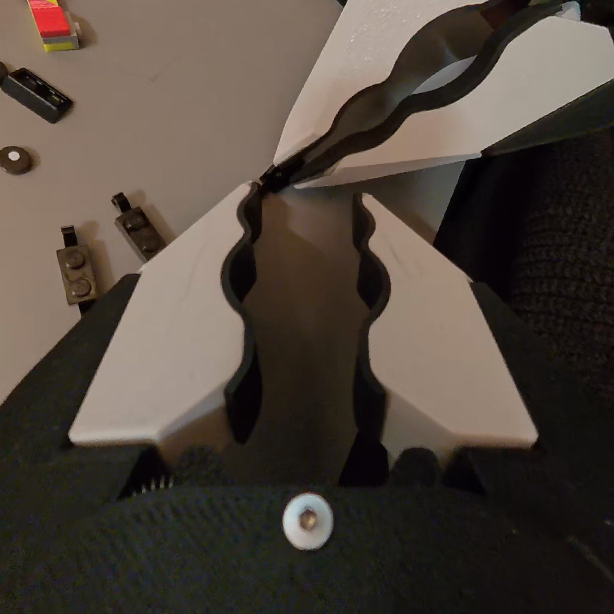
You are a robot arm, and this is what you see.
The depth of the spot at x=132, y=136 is 133 millimeters.
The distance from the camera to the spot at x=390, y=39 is 105 millimeters.
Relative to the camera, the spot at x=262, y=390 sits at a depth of 148 millimeters.
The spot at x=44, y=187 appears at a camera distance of 122 millimeters.
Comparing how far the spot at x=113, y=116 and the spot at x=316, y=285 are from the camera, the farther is the spot at x=316, y=285.
